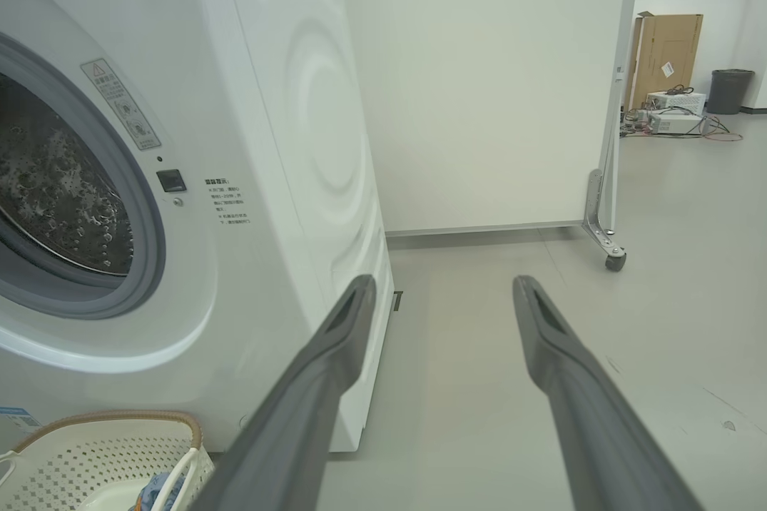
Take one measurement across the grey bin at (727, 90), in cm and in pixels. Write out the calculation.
Physical size ~ 26.0 cm
Edge pixels: (710, 88), (745, 94)
Apparent size = sqrt((745 - 710)**2 + (94 - 88)**2) = 36 px
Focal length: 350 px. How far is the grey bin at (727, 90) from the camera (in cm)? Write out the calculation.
Distance from the camera = focal length * physical size / apparent size = 350 * 26.0 / 36 = 252.8 cm
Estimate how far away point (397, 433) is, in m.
0.622
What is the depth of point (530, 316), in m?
0.097
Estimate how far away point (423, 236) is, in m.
1.320
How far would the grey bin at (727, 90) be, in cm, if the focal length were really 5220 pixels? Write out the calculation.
Distance from the camera = focal length * physical size / apparent size = 5220 * 26.0 / 36 = 3770.0 cm
